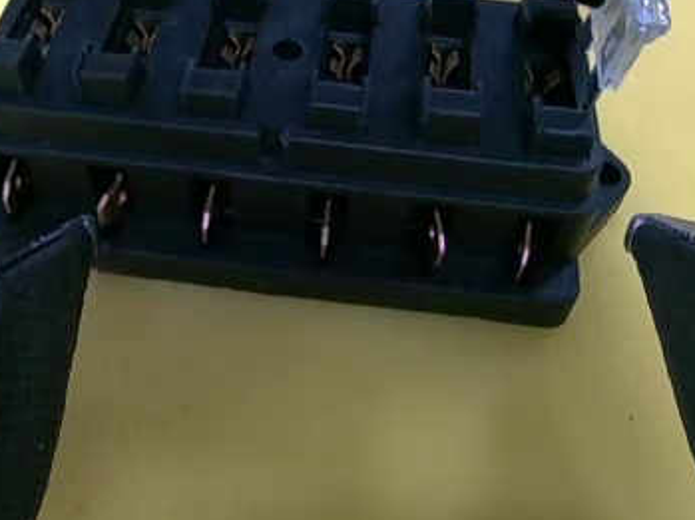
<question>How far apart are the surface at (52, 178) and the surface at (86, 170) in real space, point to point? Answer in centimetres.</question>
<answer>approx. 0.7 cm</answer>
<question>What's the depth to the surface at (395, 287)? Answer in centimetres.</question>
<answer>approx. 11.9 cm</answer>
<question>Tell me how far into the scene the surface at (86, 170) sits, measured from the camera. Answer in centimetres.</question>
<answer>approx. 11.2 cm</answer>
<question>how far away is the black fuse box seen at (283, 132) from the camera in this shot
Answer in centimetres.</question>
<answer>approx. 10.9 cm</answer>
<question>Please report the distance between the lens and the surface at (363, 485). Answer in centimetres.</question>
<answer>approx. 10.9 cm</answer>
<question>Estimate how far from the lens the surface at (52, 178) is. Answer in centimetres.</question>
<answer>approx. 11.5 cm</answer>
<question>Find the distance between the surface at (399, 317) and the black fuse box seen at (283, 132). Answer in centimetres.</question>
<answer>approx. 3.5 cm</answer>
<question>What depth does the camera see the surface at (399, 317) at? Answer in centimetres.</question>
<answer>approx. 12.4 cm</answer>
